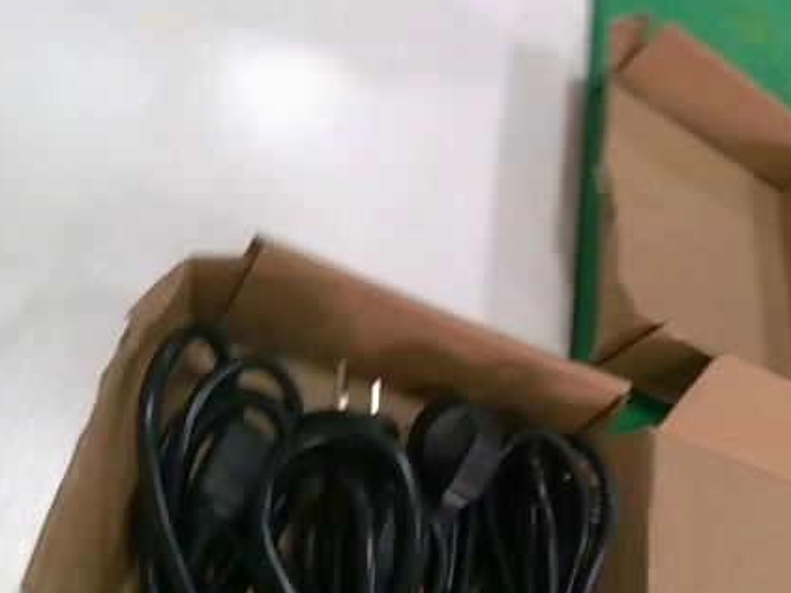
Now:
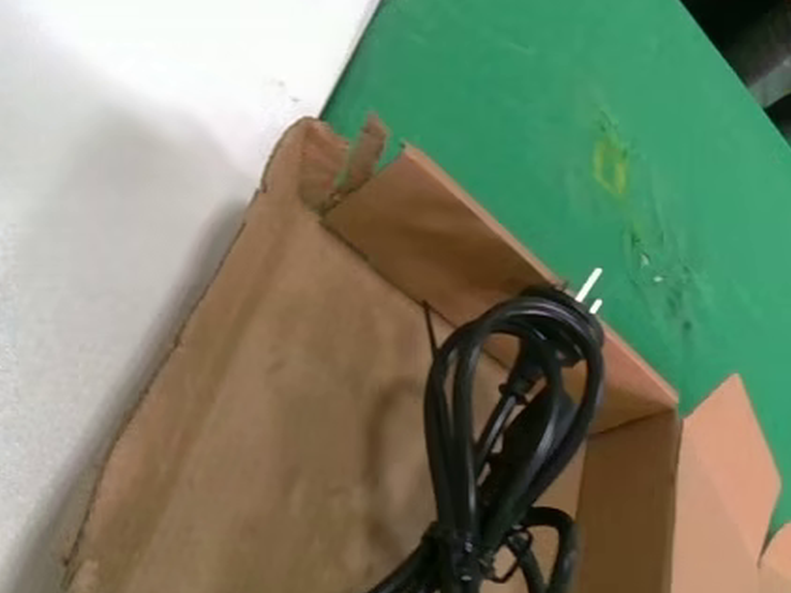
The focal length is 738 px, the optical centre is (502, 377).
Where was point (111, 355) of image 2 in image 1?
[555, 148]
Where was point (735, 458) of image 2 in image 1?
out of view
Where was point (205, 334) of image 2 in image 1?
[608, 119]
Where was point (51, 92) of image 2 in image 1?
[492, 34]
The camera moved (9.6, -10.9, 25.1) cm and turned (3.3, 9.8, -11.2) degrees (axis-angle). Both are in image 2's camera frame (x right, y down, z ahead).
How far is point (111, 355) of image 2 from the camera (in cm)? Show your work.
In image 1: (555, 148)
Lens distortion: small
Without the rotation = (555, 148) rotated by (-3.3, -9.8, 11.2) degrees = (468, 196)
Parallax in x = 468 - 111 = 357 px
Pixels from centre = 468 - 502 = -34 px
Depth = (focal length * move right - pixels from centre * move ahead) / parallax = (738 * 9.6 - (-34) * 25.1) / 357 = (7084.8 - (-853.4)) / 357 = 7938.2 / 357 = 22.2 cm
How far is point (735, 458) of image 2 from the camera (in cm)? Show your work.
In image 1: out of view, so can't triangulate
Estimated depth ≈ 39.2 cm
